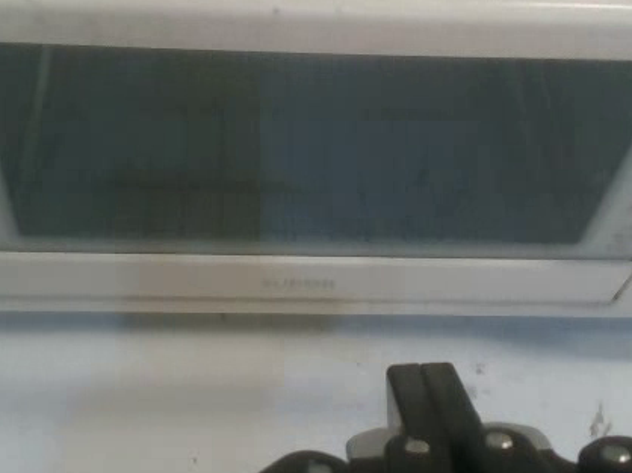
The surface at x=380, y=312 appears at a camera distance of 58.0 centimetres.
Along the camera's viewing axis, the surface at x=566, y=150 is 47.6 centimetres out.
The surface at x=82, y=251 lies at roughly 52.0 centimetres from the camera.
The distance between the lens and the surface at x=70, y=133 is 44.2 centimetres.
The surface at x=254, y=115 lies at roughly 44.6 centimetres from the camera.
